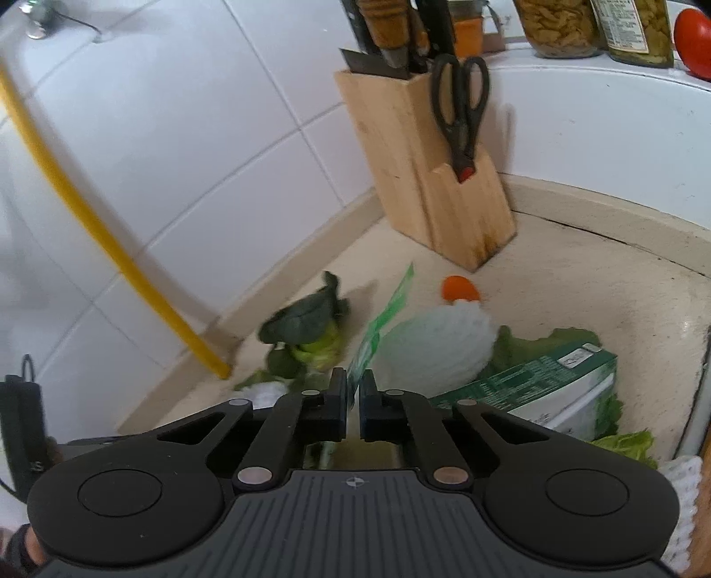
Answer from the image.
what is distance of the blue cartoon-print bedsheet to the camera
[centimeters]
This image doesn't seem to have a blue cartoon-print bedsheet in it.
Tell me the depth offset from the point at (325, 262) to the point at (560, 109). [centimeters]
around -21.3 cm
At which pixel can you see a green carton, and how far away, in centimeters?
(542, 383), 14.9 cm
